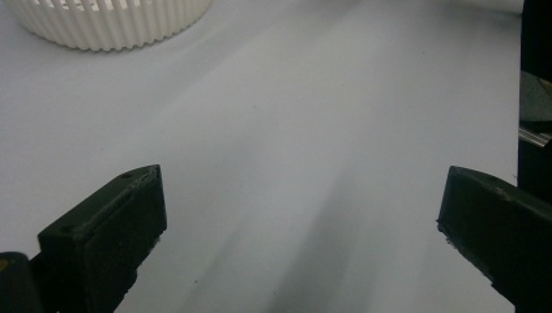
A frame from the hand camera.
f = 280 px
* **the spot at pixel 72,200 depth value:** 137 mm
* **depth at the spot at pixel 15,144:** 149 mm
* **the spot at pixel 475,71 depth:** 255 mm
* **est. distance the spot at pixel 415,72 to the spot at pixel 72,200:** 258 mm
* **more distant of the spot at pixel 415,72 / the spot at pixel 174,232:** the spot at pixel 415,72
